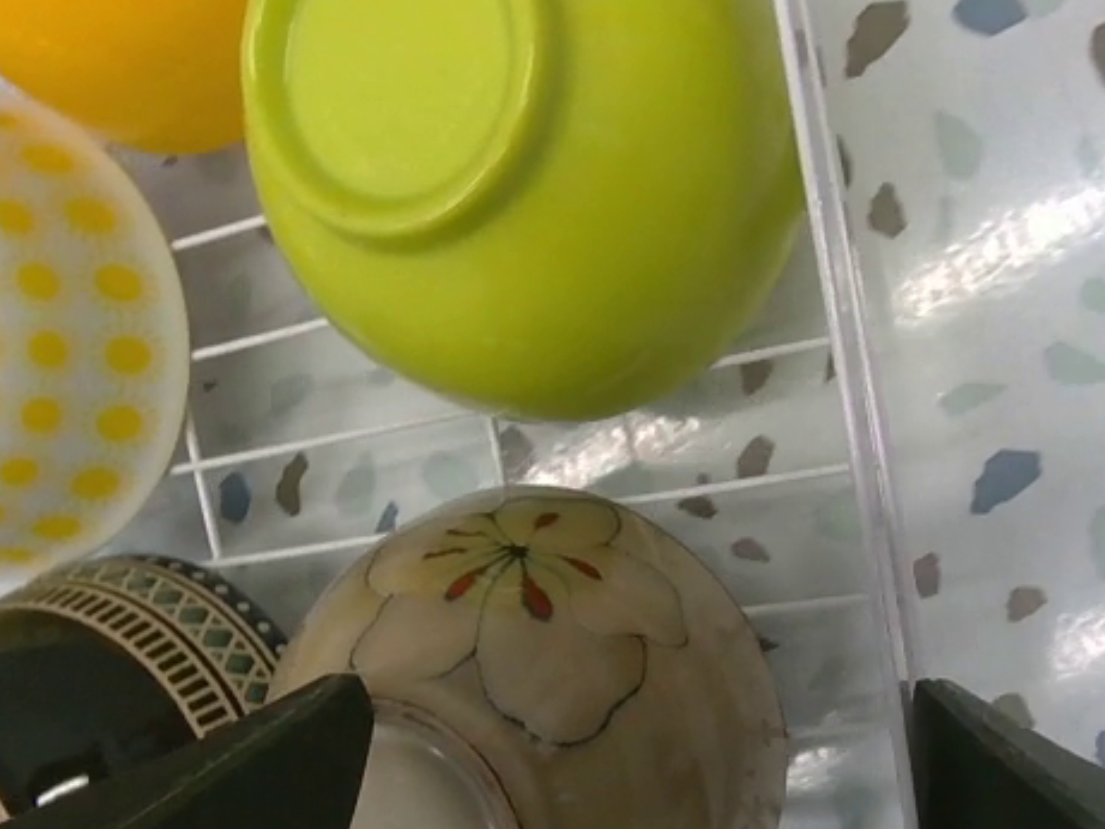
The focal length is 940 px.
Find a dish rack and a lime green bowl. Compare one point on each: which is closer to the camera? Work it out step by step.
Dish rack: at (308, 454), depth ≈ 27.7 cm
Lime green bowl: at (526, 176), depth ≈ 14.2 cm
Compare the depths: 14.2 < 27.7
Answer: lime green bowl
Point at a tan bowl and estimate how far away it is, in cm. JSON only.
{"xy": [574, 777], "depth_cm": 14.7}
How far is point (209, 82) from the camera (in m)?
0.205
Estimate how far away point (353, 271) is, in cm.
15.7
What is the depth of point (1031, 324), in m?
0.217
